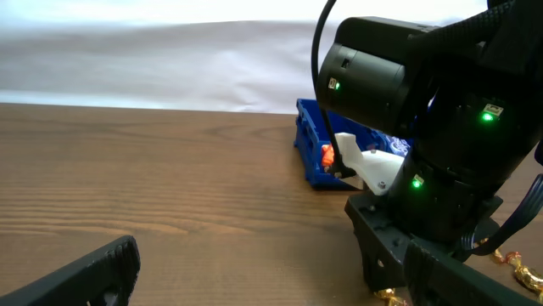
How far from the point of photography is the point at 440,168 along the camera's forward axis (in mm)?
167

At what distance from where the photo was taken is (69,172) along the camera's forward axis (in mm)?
393

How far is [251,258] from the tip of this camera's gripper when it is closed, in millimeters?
211

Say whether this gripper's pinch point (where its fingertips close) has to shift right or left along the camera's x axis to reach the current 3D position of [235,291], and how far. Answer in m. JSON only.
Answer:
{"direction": "left", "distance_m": 0.029}

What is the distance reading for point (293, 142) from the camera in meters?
0.523

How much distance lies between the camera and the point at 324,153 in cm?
41.1

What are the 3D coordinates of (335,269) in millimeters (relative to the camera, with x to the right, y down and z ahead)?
(74, 122, 289)

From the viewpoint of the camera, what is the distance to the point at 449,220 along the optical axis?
17.4 centimetres

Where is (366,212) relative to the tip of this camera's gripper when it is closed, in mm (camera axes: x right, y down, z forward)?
(77, 10, 114)

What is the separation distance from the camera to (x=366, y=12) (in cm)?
53.1

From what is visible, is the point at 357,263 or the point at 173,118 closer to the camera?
the point at 357,263

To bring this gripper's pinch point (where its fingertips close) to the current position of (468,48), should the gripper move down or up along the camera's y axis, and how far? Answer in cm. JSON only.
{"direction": "up", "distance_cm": 8.9}

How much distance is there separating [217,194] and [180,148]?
0.461ft

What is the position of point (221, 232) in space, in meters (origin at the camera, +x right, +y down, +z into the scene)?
(-0.051, 0.092, 0.321)

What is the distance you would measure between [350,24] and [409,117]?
0.069 m

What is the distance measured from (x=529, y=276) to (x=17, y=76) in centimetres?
88.3

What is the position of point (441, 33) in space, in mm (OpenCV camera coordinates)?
(92, -63, 142)

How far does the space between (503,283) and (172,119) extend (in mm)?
563

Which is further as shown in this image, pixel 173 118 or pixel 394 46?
pixel 173 118

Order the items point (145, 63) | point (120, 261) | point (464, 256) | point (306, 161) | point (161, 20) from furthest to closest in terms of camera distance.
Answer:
1. point (145, 63)
2. point (161, 20)
3. point (306, 161)
4. point (464, 256)
5. point (120, 261)

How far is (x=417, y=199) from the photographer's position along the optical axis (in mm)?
184

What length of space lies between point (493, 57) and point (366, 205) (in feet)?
0.415

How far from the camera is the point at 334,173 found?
0.280 meters

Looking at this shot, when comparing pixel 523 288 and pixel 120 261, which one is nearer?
pixel 120 261

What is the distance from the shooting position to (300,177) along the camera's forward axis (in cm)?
42.7

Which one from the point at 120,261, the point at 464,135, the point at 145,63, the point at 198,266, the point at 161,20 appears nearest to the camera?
the point at 120,261

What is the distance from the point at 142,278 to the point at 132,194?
0.134m
